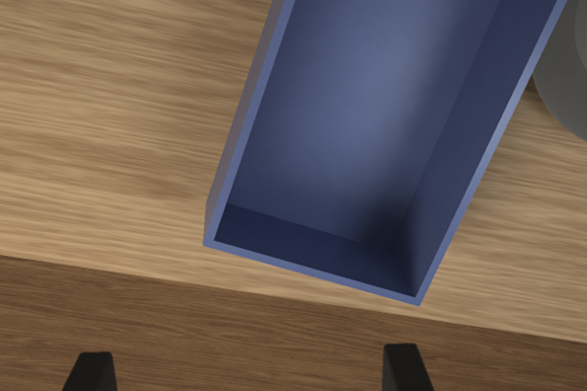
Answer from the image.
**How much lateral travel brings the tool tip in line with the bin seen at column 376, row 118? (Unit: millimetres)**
88 millimetres right.

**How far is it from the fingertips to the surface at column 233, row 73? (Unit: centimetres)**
Around 30.7 centimetres.

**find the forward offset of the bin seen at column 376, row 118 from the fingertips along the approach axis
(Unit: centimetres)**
Around 30.7 centimetres.

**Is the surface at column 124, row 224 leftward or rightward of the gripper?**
Left.

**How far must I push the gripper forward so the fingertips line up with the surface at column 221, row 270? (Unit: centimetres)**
Around 30.2 centimetres.

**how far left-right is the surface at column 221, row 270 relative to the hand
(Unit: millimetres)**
34 millimetres left.

